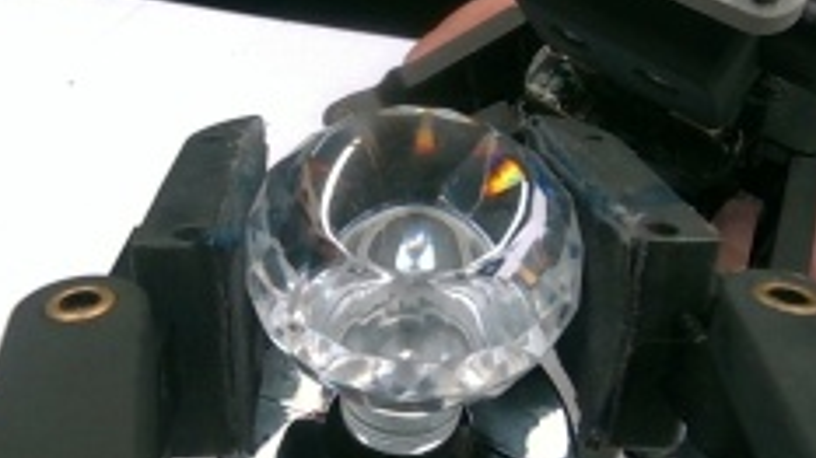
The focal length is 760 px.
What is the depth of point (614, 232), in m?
0.084
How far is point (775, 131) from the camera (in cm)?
15.6
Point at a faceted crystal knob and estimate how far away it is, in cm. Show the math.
Pixel: (415, 249)
Edges: (294, 354), (536, 158)
Apparent size = sqrt((536 - 294)^2 + (354 - 158)^2) = 311 px
True size: about 3.8 cm
Distance from the camera = focal length * true size / apparent size = 760 * 3.8 / 311 = 9.3 cm
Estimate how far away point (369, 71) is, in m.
0.461
